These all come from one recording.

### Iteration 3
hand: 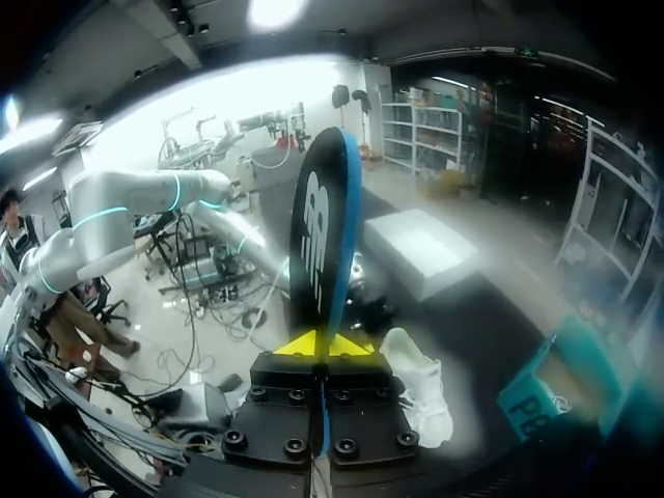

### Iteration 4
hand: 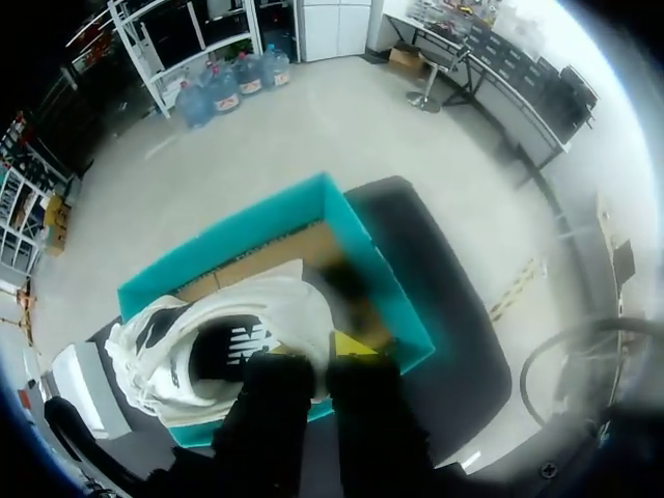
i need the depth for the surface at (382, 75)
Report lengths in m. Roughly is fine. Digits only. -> 1.8
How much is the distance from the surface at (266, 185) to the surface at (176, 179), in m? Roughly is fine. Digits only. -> 0.8
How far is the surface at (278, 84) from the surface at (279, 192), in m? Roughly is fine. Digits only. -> 2.1
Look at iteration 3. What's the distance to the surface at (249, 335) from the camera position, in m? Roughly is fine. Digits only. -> 1.5
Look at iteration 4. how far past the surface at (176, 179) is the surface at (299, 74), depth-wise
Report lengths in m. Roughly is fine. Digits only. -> 0.4
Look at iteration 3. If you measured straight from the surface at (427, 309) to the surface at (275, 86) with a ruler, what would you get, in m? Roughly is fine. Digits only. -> 4.6
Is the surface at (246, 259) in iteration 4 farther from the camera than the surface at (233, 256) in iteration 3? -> no
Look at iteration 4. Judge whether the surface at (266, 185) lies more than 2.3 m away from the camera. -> no
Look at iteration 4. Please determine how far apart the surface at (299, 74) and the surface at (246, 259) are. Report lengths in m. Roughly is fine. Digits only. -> 2.4
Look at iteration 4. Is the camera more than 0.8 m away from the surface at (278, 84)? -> yes
